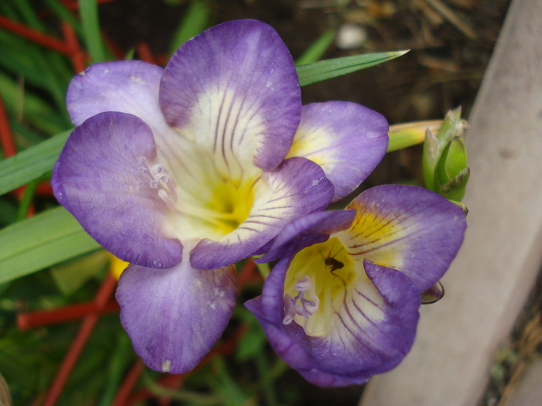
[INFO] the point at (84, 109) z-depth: 111 mm.
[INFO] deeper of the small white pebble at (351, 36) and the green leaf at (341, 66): The small white pebble.
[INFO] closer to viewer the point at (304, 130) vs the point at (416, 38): The point at (304, 130).
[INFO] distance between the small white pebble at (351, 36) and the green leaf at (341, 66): 101 mm.
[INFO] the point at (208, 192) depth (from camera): 126 mm.
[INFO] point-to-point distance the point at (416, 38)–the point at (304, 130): 114 mm.
